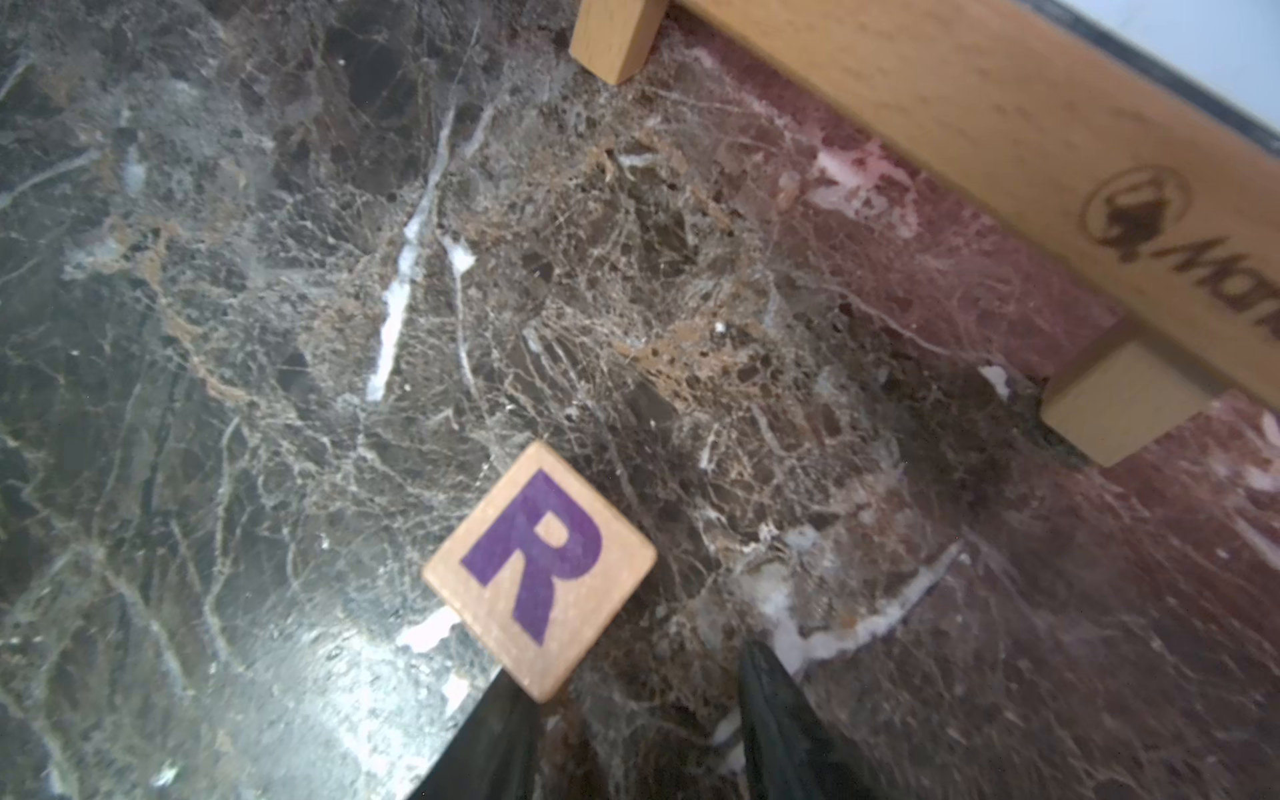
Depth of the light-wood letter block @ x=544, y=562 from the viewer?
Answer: Approximately 7.5 centimetres
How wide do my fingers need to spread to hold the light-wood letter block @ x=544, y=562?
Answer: Approximately 2.9 centimetres
